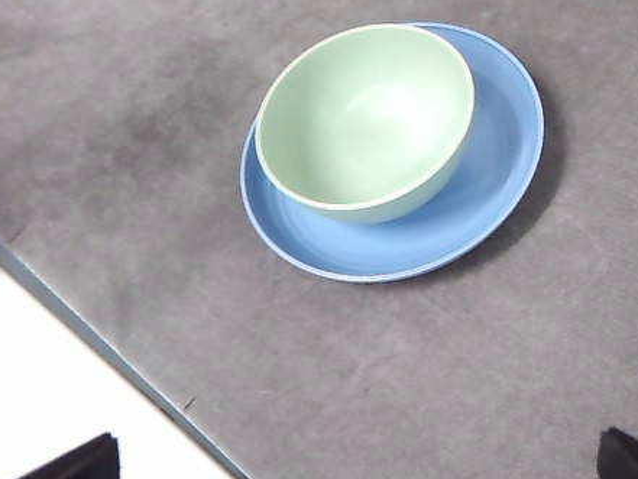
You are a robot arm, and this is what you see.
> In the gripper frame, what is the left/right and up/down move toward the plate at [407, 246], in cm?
Right by 3.0 cm, down by 4.6 cm.
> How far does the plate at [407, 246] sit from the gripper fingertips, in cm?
28.8 cm.
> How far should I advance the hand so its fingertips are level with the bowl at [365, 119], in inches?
14.0 in.
